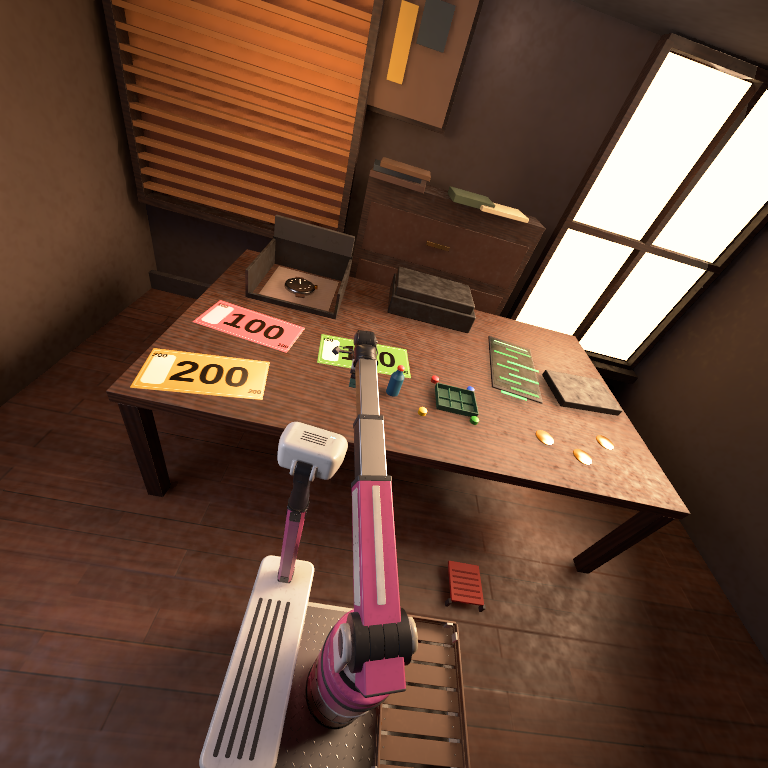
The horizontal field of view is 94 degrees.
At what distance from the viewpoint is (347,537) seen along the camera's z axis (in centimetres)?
200.6

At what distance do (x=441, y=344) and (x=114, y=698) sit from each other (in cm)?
223.5

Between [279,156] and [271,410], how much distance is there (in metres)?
2.053

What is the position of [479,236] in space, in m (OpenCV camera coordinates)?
(0.697, -1.077, 2.582)

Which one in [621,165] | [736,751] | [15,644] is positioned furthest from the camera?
[621,165]

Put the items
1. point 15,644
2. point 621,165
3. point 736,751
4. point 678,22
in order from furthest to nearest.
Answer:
point 621,165 → point 678,22 → point 736,751 → point 15,644

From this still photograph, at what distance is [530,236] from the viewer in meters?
2.573

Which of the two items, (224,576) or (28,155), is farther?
(28,155)

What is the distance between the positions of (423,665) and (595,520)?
1770 millimetres

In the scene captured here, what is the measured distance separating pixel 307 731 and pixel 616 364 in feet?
11.892

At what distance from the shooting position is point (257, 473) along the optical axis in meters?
2.159

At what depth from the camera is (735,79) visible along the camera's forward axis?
84.31 inches

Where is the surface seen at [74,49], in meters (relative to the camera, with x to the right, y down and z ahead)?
(-1.760, -1.902, 2.011)

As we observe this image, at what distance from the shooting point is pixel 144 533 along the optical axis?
5.795 ft

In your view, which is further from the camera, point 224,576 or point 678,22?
point 678,22

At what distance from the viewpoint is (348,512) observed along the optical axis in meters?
2.120

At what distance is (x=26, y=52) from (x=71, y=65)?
293mm

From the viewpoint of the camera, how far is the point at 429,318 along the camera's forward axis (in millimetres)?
2447

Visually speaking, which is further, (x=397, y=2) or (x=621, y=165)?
(x=621, y=165)

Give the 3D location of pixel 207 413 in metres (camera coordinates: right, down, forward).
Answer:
(-0.731, 0.122, 1.464)

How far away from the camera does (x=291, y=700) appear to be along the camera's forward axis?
1.266m

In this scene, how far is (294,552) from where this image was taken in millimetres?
991

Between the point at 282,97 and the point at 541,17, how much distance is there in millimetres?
1628
